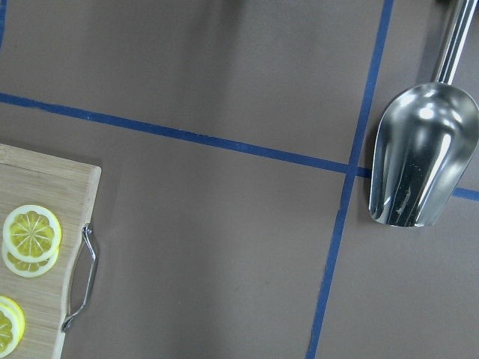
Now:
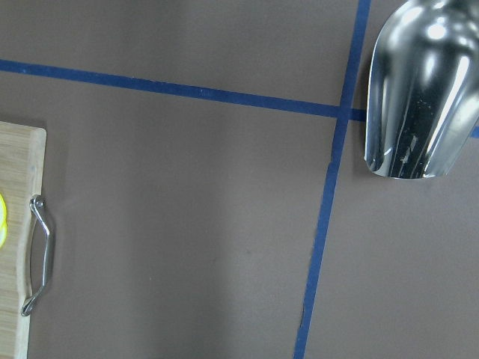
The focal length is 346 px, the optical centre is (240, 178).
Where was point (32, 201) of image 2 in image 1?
[84, 229]
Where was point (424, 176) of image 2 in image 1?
[415, 225]
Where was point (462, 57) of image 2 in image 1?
[446, 134]
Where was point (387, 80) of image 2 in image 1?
[388, 147]
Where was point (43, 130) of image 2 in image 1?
[99, 168]
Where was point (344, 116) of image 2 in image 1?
[352, 172]
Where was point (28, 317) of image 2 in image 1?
[64, 334]
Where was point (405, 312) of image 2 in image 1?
[398, 341]
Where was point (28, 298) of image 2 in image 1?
[67, 315]
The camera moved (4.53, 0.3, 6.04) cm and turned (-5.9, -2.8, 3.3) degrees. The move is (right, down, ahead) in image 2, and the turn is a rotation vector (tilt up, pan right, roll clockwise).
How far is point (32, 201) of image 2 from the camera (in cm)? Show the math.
Same point in image 1: (84, 229)
Lens distortion: small
With the camera's turn undone = (84, 229) rotated by (5.9, 2.8, -3.3) degrees = (108, 200)
Shift in x = 108 − 32 = 76 px
Pixels from centre = 108 − 240 = -132 px
Depth = (focal length × move right − pixels from centre × move ahead) ÷ shift = (346 × 4.53 − (-132) × 6.04) ÷ 76 = (1567.38 − (-797.28)) ÷ 76 = 2364.66 ÷ 76 = 31.1 cm
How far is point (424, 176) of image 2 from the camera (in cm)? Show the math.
Same point in image 1: (415, 225)
Lens distortion: small
With the camera's turn undone = (415, 225) rotated by (5.9, 2.8, -3.3) degrees = (437, 179)
Shift in x = 437 − 424 = 13 px
Pixels from centre = 437 − 240 = 197 px
Depth = (focal length × move right − pixels from centre × move ahead) ÷ shift = (346 × 4.53 − 197 × 6.04) ÷ 13 = (1567.38 − 1189.88) ÷ 13 = 377.5 ÷ 13 = 29.0 cm
